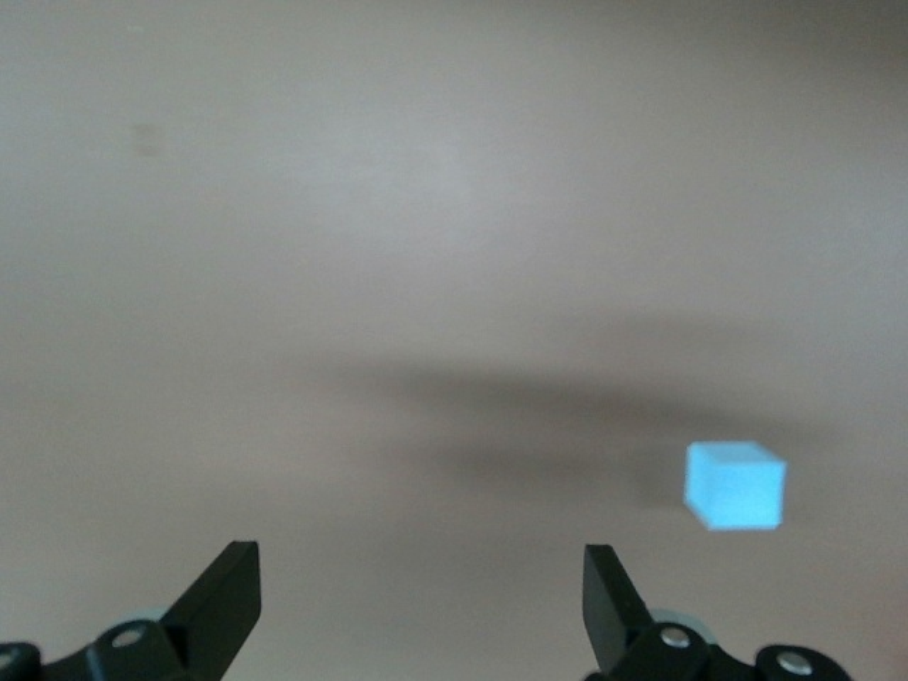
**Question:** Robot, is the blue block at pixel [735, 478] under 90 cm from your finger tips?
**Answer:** Yes.

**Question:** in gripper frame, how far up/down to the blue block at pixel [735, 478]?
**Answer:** Down 8.6 cm.

